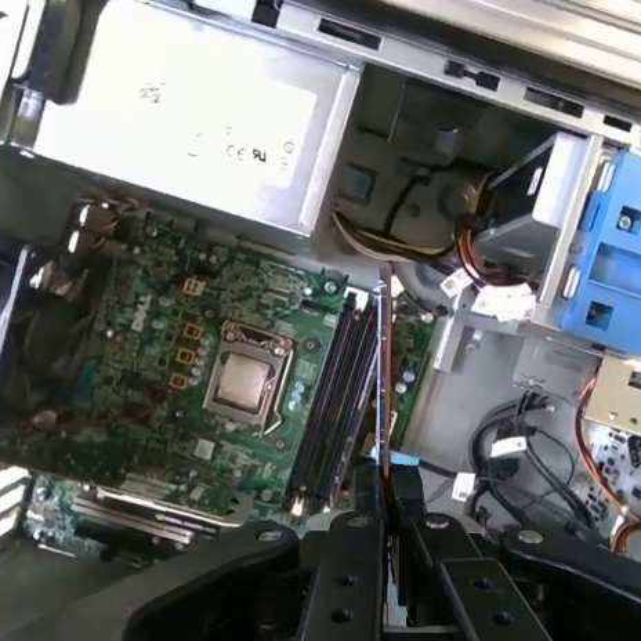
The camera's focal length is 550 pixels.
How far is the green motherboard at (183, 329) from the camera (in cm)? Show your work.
Physical size ≈ 17.5 cm
Endpoints: (132, 493), (211, 241)
Size in pixels = √((211 − 132)² + (493 − 241)²) = 264 px
Distance from the camera = focal length × physical size / size in pixels = 550 × 17.5 / 264 = 36.5 cm
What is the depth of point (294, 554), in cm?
10.8
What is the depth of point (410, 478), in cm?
15.4
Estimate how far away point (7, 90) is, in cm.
22.4
